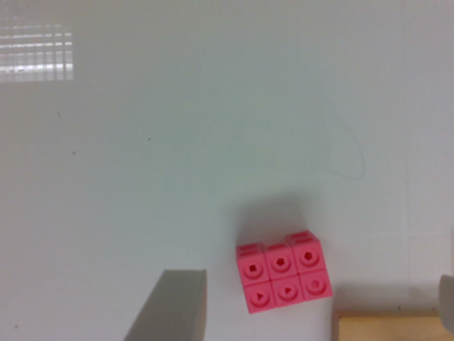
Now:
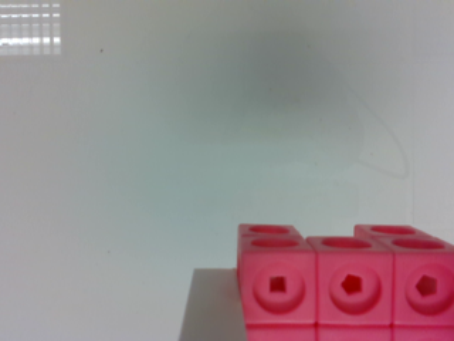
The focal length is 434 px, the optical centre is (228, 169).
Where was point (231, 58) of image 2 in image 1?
[237, 140]
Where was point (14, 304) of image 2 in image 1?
[87, 316]
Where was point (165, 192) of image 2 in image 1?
[192, 234]
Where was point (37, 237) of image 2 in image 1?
[103, 268]
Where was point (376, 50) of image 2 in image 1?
[338, 133]
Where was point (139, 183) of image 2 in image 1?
[174, 228]
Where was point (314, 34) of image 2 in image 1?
[294, 123]
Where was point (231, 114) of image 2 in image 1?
[238, 178]
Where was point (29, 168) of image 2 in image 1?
[97, 219]
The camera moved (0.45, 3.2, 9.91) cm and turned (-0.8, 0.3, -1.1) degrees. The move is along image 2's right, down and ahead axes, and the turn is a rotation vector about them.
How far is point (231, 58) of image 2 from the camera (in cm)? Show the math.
Match in image 1: (237, 140)
Lens distortion: small
With the camera's turn undone = (237, 140) rotated by (0.8, -0.3, 1.1) degrees = (235, 134)
Shift in y = 134 - 58 = 76 px
Pixels from centre = 134 - 169 = -35 px
Depth = (focal length × move down - pixels from centre × move ahead) / shift = (434 × 3.2 - (-35) × 9.91) / 76 = (1388.8 - (-346.85)) / 76 = 1735.65 / 76 = 22.8 cm
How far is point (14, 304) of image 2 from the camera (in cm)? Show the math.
Match in image 1: (87, 316)
Lens distortion: small
With the camera's turn undone = (87, 316) rotated by (0.8, -0.3, 1.1) degrees = (82, 307)
Shift in x = 82 - 14 = 68 px
Pixels from centre = 82 - 228 = -146 px
Depth = (focal length × move right - pixels from centre × move ahead) / shift = (434 × 0.45 - (-146) × 9.91) / 68 = (195.3 - (-1446.86)) / 68 = 1642.16 / 68 = 24.1 cm
